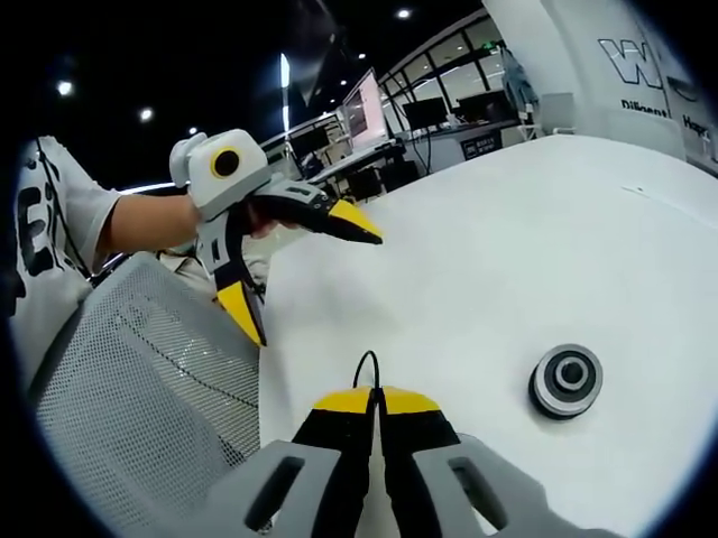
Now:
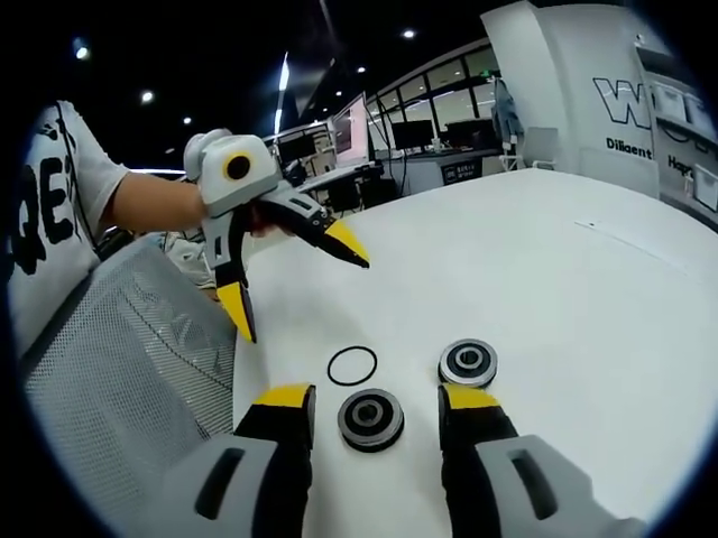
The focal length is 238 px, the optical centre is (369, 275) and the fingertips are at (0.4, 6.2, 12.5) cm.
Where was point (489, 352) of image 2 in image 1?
[593, 363]
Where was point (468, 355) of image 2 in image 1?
[570, 370]
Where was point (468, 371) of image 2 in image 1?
[570, 393]
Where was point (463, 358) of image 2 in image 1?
[565, 373]
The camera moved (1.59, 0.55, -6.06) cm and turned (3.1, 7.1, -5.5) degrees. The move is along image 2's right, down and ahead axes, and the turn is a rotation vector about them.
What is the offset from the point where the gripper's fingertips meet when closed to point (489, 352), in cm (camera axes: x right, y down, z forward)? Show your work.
Same point in image 1: (593, 363)
Lens distortion: too large to triangulate
Estimated depth ≈ 14.7 cm
Right of the camera ≈ 8.5 cm
Down from the camera ≈ 5.4 cm
Offset = (right, down, depth) - fingertips = (8.5, 5.4, 14.7) - (0.4, 6.2, 12.5) = (8.1, -0.8, 2.2) cm
Is that point where the fingertips would close? no
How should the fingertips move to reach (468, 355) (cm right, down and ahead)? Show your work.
Same point in image 1: (570, 370)
Lens distortion: too large to triangulate
Estimated depth ≈ 15.0 cm
Right of the camera ≈ 6.9 cm
Down from the camera ≈ 5.6 cm
Offset = (right, down, depth) - fingertips = (6.9, 5.6, 15.0) - (0.4, 6.2, 12.5) = (6.5, -0.6, 2.5) cm
Is that point where the fingertips would close? no
